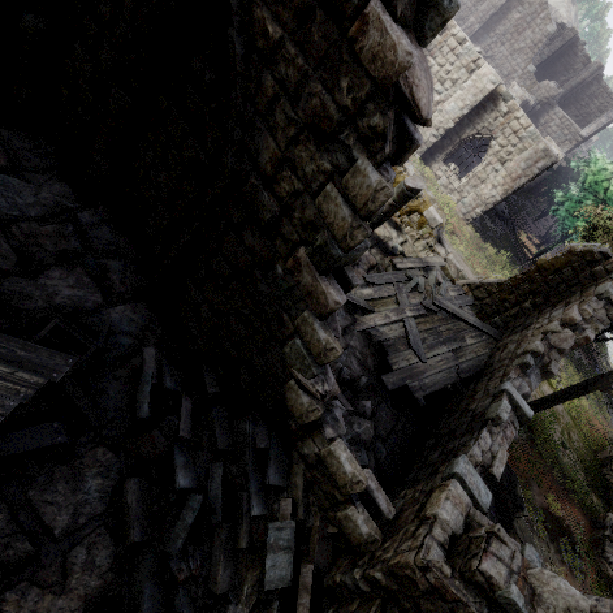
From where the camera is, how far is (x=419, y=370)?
384 inches

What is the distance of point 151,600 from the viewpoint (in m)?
4.76

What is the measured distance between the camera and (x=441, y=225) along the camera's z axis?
13.6 m

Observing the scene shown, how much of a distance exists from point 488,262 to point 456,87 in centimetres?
999

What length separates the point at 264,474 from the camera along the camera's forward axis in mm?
5704

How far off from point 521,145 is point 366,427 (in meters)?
20.7

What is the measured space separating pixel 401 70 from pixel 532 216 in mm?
51895

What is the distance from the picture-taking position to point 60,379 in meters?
4.85

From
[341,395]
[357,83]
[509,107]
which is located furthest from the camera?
[509,107]

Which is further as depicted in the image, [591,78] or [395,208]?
[591,78]

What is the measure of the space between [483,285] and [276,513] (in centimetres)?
1024

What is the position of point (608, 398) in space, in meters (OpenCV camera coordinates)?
(21.42, 6.52, 27.42)

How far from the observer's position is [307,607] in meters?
5.32

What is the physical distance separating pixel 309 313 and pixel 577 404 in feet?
66.7

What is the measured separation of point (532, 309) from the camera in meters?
12.0

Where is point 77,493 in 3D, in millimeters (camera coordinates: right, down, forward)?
(-2566, 2133, 5111)

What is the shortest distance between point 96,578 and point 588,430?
22558mm

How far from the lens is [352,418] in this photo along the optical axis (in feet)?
23.9

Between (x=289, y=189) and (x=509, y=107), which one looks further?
(x=509, y=107)

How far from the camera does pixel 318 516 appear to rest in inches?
226

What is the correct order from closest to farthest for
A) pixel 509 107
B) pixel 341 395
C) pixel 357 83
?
pixel 357 83
pixel 341 395
pixel 509 107

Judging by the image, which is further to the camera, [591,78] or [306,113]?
[591,78]

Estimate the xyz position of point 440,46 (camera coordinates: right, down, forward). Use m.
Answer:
(7.54, -14.46, 22.14)
